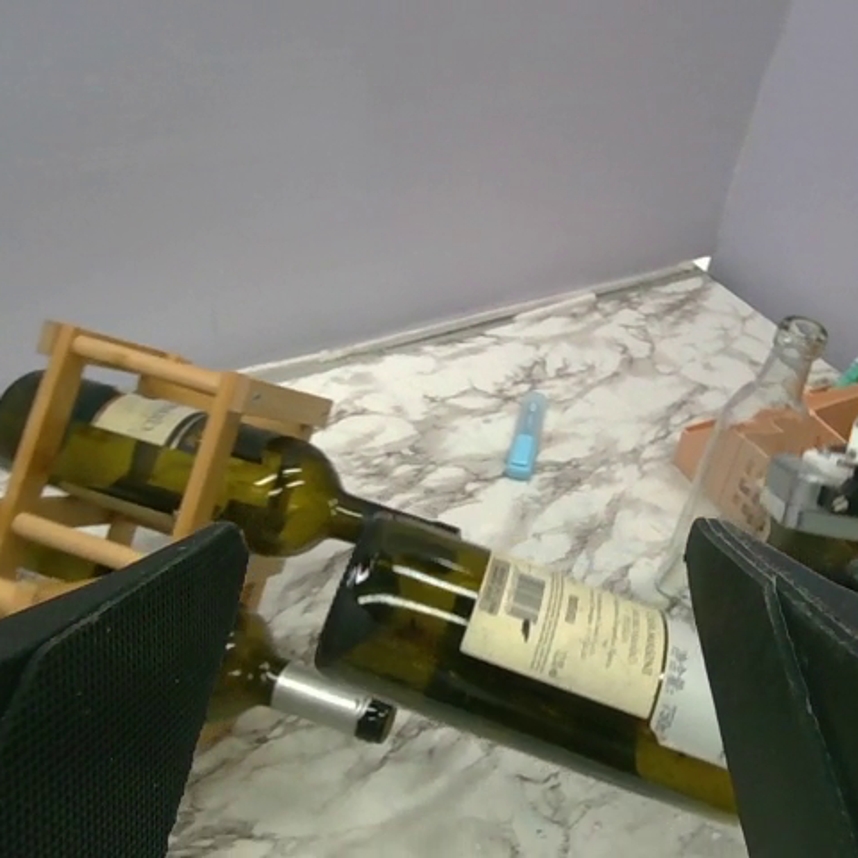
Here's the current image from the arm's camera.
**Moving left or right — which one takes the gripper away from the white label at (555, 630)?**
left

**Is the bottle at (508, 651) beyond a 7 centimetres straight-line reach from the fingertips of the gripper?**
yes

